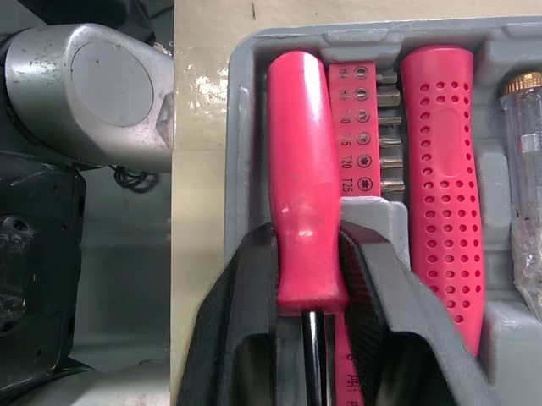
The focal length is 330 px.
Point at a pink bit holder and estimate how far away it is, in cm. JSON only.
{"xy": [364, 126], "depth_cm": 11.4}
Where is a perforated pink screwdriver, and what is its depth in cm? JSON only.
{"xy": [440, 151], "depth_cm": 11.0}
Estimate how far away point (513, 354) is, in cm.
10.3
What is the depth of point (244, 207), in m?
0.111
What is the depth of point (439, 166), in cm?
10.9
